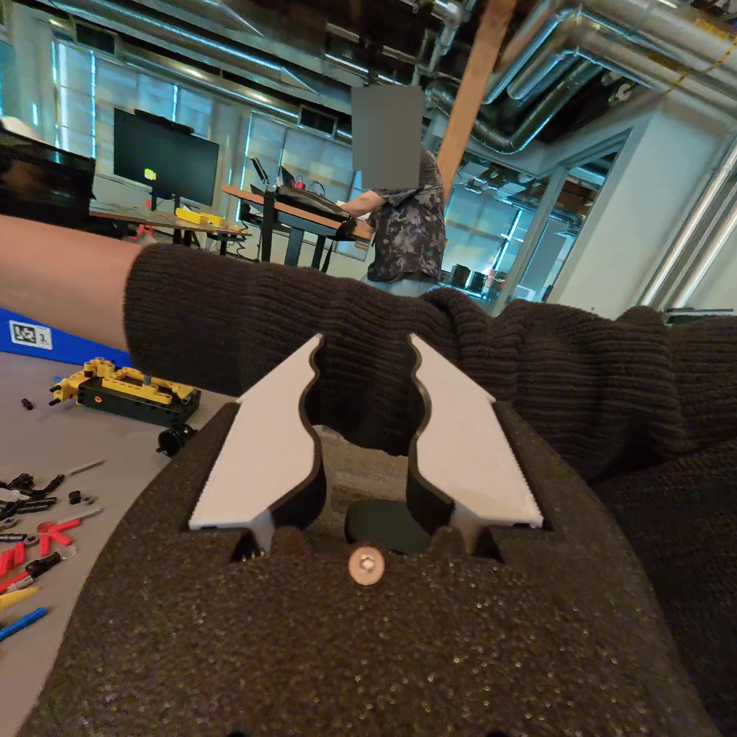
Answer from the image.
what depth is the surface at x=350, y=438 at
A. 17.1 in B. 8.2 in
B. 8.2 in

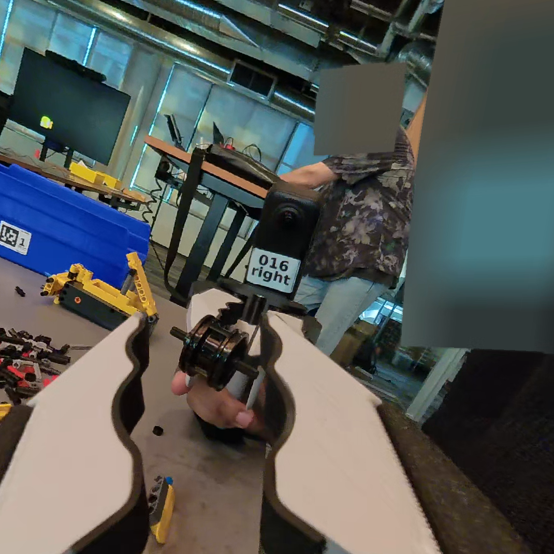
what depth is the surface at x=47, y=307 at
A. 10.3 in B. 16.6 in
B. 16.6 in

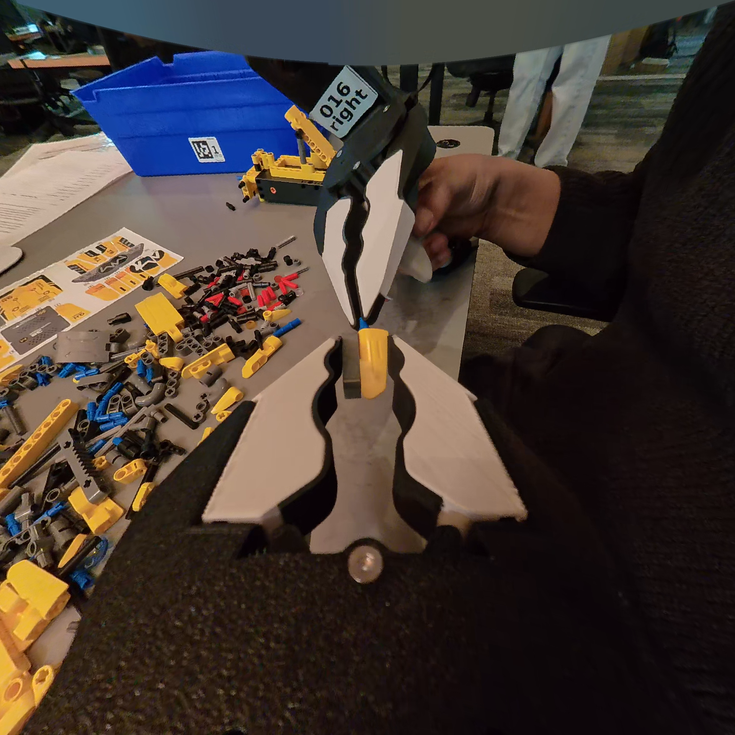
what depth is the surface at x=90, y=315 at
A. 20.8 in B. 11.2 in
B. 11.2 in

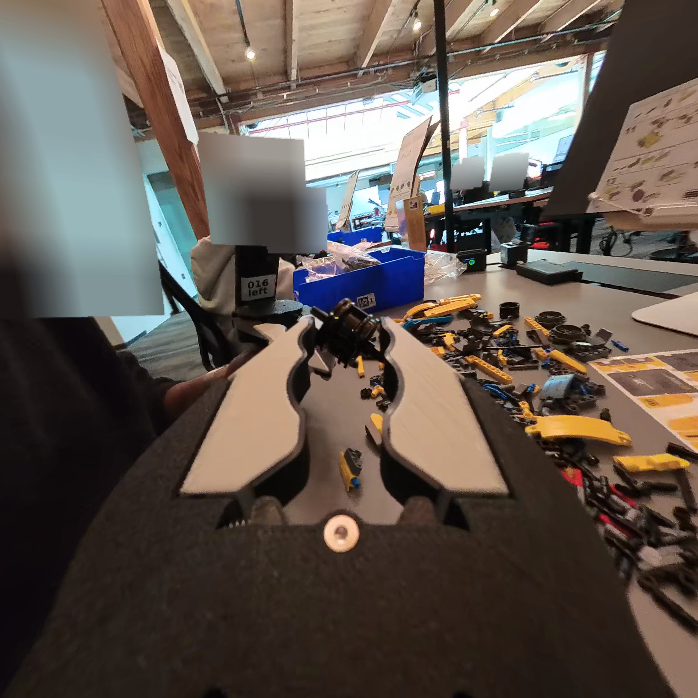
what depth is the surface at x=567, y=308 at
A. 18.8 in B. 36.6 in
A. 18.8 in

